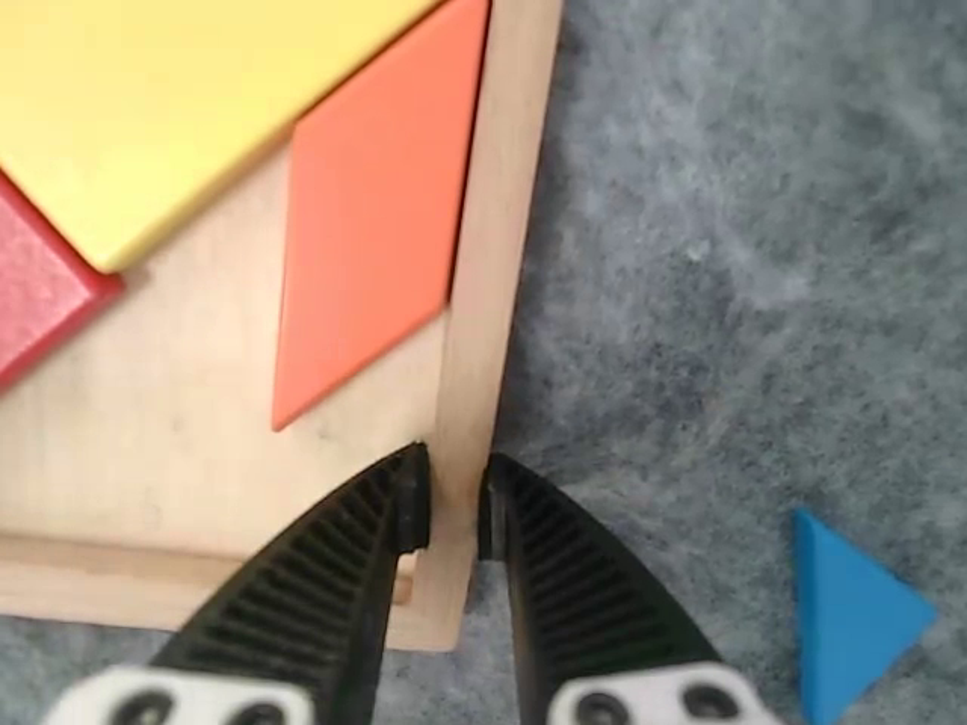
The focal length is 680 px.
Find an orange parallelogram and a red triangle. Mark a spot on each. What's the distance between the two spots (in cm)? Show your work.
Orange parallelogram: at (378, 228), depth ≈ 10.7 cm
Red triangle: at (38, 293), depth ≈ 10.8 cm
Difference across the image ≈ 5.5 cm
Depth difference = 10.8 - 10.7 = 0.1 cm
Straight-line distance = √(difference across the image² + depth difference²) = √(5.5² + 0.1²) = 5.5 cm
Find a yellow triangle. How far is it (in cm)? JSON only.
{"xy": [182, 107], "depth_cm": 10.3}
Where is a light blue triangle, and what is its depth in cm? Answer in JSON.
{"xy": [846, 610], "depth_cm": 13.0}
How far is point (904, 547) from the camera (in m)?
0.135
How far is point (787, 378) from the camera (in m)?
0.124
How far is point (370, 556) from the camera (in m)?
0.093
